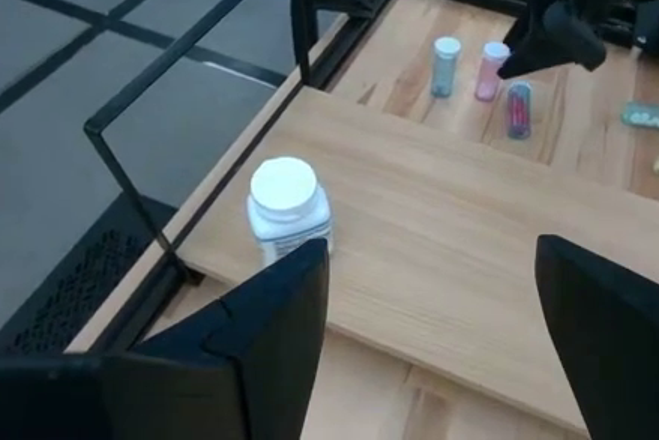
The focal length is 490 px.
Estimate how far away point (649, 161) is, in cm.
48.5
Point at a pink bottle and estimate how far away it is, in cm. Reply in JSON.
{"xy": [494, 50], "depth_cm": 48.7}
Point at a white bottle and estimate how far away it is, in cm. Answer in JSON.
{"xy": [287, 204], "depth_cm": 27.9}
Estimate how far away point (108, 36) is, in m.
1.864
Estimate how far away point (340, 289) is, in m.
0.337
